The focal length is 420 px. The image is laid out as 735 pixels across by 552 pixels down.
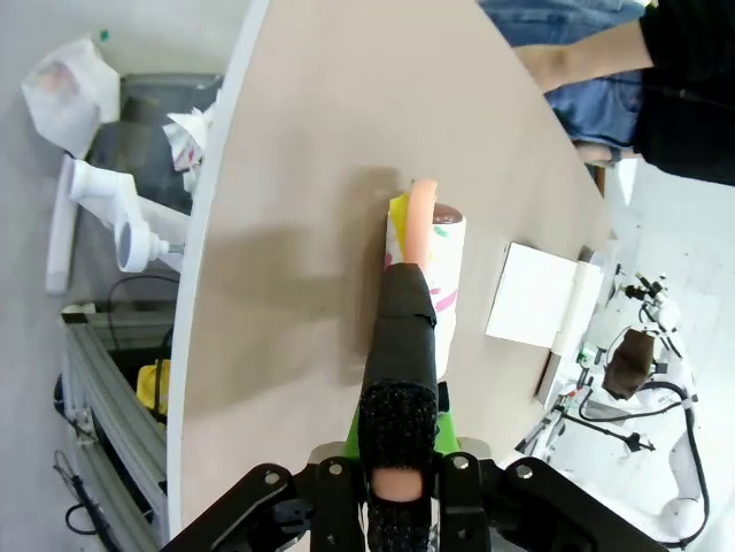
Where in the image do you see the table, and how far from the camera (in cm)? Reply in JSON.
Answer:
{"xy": [298, 148], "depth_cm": 17.8}

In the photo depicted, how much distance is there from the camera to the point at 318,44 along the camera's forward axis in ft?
0.547

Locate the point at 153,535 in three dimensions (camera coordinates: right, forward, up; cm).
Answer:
(-39.2, 59.0, -46.0)

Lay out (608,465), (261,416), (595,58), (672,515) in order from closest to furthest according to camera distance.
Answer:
1. (261,416)
2. (595,58)
3. (672,515)
4. (608,465)

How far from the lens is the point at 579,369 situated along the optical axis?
81.27 inches

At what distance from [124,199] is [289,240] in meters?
0.191

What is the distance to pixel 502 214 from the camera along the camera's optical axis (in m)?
0.380

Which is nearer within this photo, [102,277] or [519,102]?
[519,102]

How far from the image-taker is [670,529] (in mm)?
742

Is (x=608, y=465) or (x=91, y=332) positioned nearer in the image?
(x=91, y=332)

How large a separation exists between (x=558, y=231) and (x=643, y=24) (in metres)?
0.332

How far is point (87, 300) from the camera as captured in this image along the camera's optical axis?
2.740 feet

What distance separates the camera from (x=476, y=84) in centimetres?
27.7

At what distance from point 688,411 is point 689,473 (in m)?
0.176

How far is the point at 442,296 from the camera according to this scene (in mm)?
220

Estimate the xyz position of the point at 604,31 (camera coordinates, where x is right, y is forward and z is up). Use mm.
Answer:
(320, 430, 339)

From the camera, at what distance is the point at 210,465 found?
191 millimetres

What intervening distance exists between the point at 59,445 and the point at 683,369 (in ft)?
5.577

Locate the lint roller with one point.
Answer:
(432,265)
